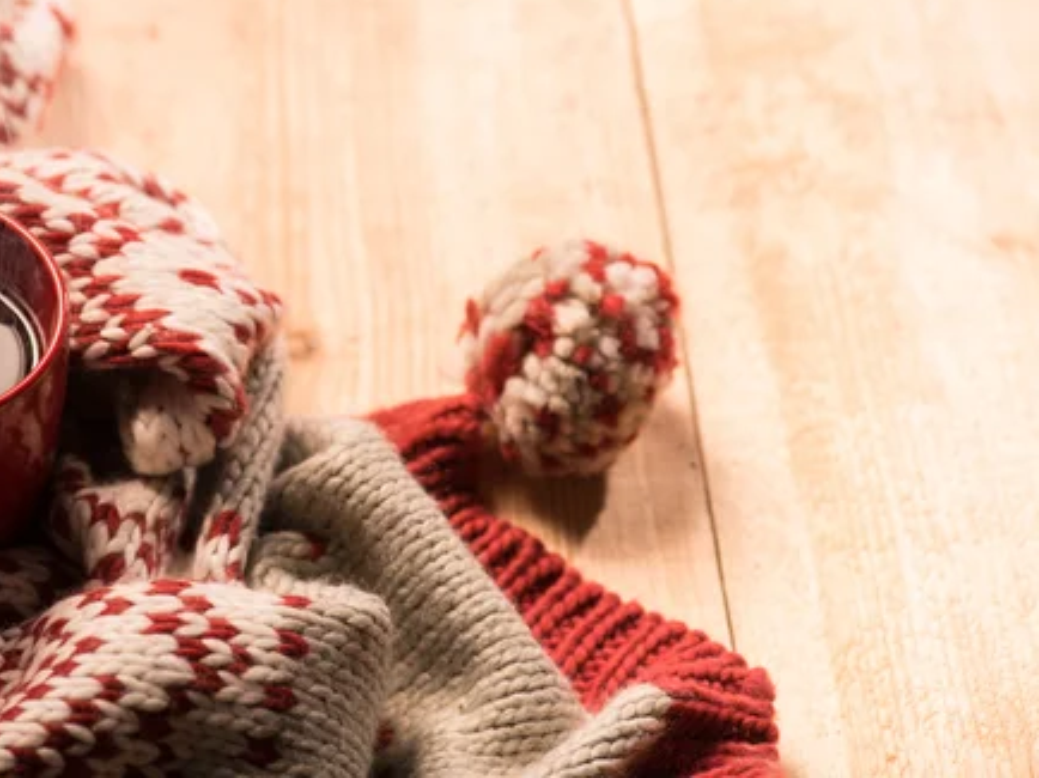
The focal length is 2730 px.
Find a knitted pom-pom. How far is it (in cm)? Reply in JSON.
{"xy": [570, 355], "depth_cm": 83.3}
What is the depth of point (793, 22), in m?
1.017
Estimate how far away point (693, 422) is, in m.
0.894
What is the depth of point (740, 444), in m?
0.889
